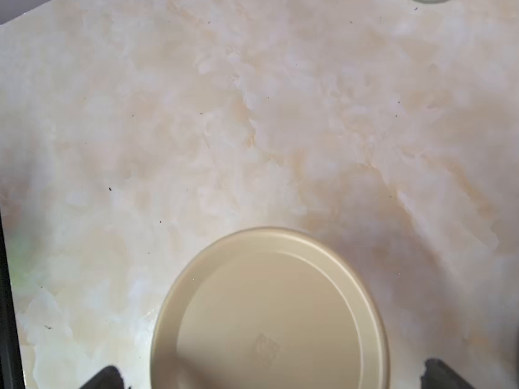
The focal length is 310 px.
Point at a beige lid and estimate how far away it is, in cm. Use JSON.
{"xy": [270, 349], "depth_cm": 9.9}
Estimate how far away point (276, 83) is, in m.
0.262
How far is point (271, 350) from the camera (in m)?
0.099
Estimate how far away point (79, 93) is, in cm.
28.5
